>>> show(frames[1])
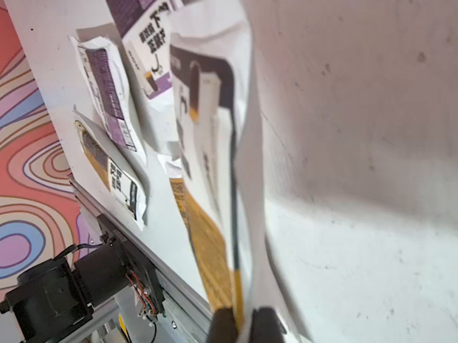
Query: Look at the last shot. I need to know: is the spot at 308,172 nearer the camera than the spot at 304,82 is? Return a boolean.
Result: false
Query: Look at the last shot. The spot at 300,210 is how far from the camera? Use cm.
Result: It's roughly 17.8 cm from the lens.
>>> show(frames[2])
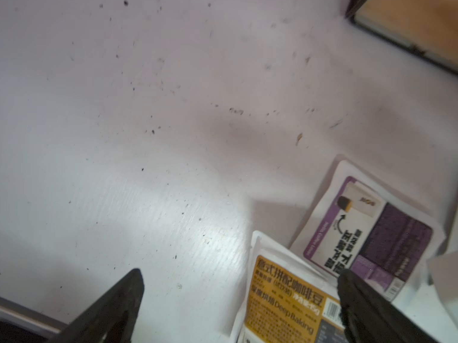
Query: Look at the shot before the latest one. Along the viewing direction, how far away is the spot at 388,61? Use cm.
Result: It's 10.8 cm away.
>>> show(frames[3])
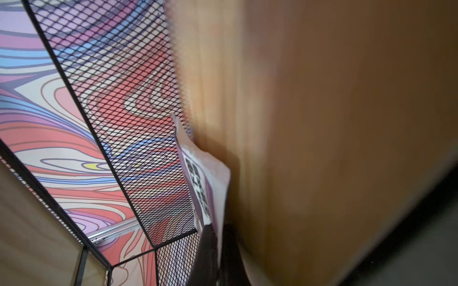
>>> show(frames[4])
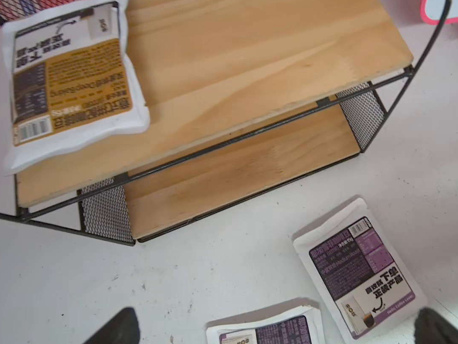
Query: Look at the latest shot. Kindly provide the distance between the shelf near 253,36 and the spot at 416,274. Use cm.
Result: About 28.8 cm, straight-line.
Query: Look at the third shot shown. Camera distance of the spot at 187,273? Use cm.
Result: Depth: 24.2 cm.
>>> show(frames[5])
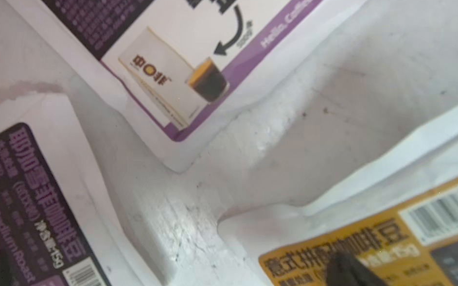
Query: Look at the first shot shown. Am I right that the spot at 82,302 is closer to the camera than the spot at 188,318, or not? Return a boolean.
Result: false
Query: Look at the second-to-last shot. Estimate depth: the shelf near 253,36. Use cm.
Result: Close to 21.0 cm.
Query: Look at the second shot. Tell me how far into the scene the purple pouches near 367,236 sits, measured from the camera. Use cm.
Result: I'd say 17.3 cm.
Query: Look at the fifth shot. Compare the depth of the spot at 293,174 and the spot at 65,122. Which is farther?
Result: The spot at 293,174 is farther.
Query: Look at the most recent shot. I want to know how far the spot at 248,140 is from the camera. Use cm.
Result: Approximately 12.9 cm.
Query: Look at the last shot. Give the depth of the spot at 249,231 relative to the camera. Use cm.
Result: Looks like 13.9 cm.
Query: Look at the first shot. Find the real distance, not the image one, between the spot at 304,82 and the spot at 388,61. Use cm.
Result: Straight line: 3.7 cm.
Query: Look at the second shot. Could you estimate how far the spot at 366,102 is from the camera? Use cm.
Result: Maybe 17.2 cm.
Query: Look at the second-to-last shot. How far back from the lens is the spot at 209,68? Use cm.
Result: Roughly 20.8 cm.
